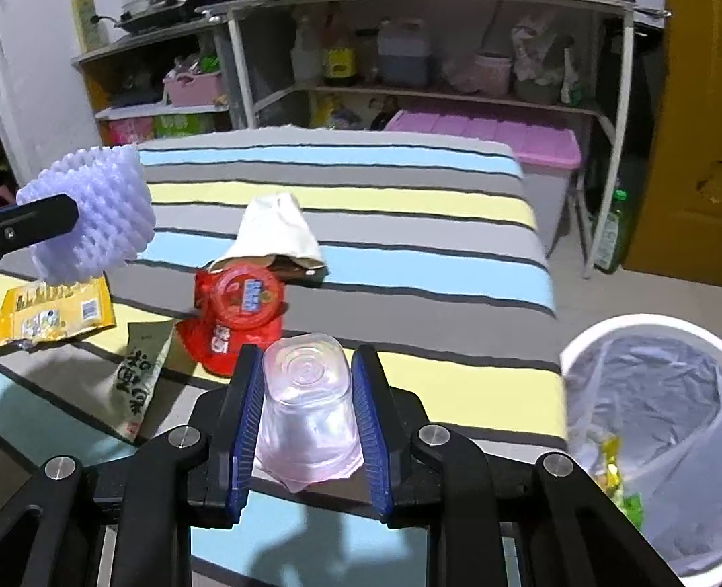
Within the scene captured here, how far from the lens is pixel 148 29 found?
3.271 feet

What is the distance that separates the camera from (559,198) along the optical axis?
0.972 metres

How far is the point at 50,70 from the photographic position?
100.0 cm

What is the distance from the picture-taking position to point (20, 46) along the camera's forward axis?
852 millimetres

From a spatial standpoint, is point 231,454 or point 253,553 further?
point 253,553

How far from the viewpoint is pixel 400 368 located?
24.3 cm

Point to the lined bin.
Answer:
[677,449]

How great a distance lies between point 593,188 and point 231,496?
4.548 feet

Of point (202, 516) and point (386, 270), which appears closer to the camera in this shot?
point (202, 516)

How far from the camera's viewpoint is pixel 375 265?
31.7cm

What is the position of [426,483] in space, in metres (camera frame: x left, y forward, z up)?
(-0.014, 0.074, -0.037)

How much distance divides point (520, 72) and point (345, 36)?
563 millimetres

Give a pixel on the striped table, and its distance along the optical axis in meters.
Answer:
[374, 234], 0.348 meters

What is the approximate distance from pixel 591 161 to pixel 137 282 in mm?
1359

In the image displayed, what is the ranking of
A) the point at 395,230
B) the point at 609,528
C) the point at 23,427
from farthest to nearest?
the point at 395,230 → the point at 23,427 → the point at 609,528

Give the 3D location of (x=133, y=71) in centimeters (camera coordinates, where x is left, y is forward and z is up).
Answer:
(83.6, 121.3, 82.7)

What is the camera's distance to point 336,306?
286mm

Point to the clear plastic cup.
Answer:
(307, 409)

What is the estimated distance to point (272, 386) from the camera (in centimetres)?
11.8

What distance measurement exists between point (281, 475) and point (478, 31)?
138.9 centimetres
